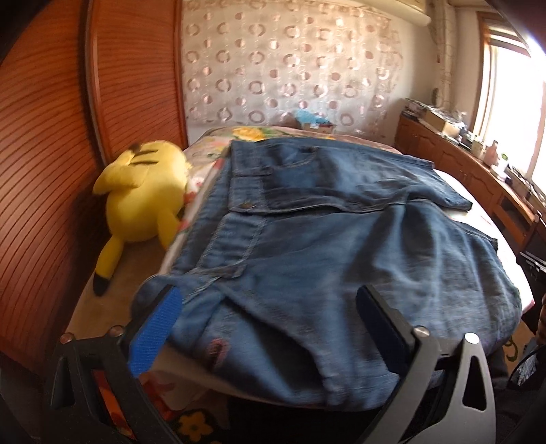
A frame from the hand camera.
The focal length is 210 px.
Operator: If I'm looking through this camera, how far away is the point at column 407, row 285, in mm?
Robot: 153 millimetres
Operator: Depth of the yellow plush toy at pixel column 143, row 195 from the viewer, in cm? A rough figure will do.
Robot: 41 centimetres
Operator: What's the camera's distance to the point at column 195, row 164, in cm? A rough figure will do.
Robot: 81 centimetres
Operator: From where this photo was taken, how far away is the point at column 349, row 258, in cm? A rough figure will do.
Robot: 19 centimetres
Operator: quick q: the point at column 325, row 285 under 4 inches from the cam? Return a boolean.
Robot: False
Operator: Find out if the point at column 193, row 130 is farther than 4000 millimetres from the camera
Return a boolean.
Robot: False
